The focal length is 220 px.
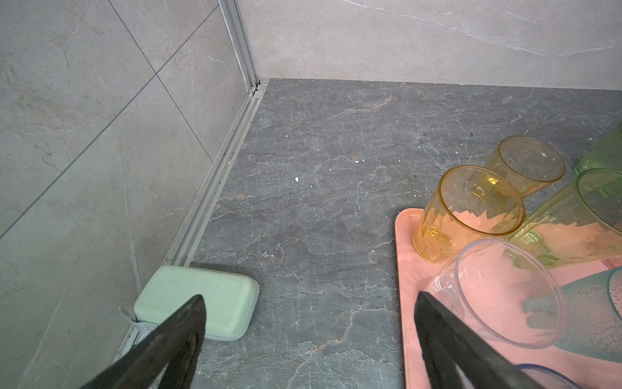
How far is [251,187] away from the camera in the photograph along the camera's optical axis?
44.0cm

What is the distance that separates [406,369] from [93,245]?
0.44 metres

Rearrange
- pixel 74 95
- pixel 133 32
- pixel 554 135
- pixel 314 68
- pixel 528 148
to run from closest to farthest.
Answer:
pixel 74 95, pixel 133 32, pixel 528 148, pixel 554 135, pixel 314 68

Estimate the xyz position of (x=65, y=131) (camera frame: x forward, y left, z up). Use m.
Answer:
(0.258, 0.292, 0.059)

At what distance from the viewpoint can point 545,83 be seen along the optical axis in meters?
0.54

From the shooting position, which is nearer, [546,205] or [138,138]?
[546,205]

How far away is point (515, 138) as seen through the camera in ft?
1.12

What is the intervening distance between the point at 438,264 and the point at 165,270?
1.372 ft

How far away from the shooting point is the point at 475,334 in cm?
6.4

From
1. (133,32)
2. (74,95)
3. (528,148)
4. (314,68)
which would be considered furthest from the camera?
(314,68)

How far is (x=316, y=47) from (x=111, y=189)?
53.1 cm

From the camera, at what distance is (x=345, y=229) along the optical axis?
379 mm

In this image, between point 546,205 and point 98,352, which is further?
point 98,352

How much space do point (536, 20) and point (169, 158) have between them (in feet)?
2.62

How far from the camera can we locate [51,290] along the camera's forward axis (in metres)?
0.26

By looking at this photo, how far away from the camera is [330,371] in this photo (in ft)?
0.92

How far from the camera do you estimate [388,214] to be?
387mm

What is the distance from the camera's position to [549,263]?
30.2cm

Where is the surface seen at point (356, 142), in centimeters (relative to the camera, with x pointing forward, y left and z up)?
(48.3, -10.2, 8.9)

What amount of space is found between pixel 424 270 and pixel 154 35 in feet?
1.82

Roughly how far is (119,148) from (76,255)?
0.471 ft

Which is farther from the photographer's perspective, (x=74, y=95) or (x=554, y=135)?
(x=554, y=135)

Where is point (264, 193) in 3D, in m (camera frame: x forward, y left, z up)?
(0.432, 0.091, -0.014)
